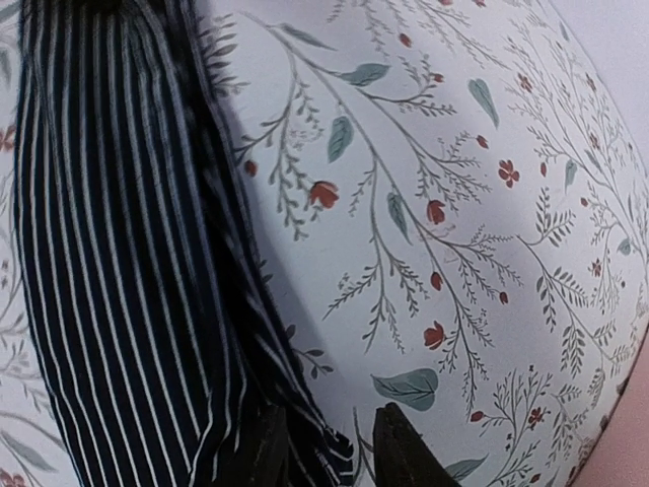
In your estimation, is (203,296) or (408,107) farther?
(408,107)

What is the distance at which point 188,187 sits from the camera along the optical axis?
0.10 m

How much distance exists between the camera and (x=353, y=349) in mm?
131

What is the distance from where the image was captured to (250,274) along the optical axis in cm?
10.8

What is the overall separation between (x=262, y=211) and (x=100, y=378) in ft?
0.27

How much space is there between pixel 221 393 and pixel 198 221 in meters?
0.06

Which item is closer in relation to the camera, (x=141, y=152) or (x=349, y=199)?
(x=141, y=152)

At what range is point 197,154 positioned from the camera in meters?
0.11

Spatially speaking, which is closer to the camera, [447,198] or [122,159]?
[122,159]

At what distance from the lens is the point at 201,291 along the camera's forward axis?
0.339ft

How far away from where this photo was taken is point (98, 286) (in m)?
0.09

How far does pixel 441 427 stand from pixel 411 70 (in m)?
0.18

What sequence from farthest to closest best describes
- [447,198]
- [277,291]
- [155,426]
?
[447,198], [277,291], [155,426]

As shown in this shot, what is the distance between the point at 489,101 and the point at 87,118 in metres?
0.20

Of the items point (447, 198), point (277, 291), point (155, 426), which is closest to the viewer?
point (155, 426)

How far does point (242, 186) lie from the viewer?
127 millimetres

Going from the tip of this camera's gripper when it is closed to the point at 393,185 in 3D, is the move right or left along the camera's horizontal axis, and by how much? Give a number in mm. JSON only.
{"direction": "right", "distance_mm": 28}

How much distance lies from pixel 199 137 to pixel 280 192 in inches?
1.48

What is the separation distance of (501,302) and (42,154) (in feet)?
0.69

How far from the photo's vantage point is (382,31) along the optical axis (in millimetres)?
159

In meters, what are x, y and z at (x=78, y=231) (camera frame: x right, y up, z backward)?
(-0.081, 0.003, -0.093)

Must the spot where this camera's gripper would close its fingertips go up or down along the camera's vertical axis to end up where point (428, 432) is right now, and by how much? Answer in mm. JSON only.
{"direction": "down", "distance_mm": 35}

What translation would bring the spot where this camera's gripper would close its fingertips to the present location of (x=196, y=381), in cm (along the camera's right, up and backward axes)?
(-4.2, 0.8, -0.4)

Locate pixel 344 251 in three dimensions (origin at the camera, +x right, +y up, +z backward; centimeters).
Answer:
(0.7, -0.4, -13.5)

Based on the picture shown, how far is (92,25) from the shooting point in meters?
0.10

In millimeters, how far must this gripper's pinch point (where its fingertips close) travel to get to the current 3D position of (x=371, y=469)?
59

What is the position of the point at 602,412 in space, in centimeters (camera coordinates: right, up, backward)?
(21.0, -13.0, -18.1)
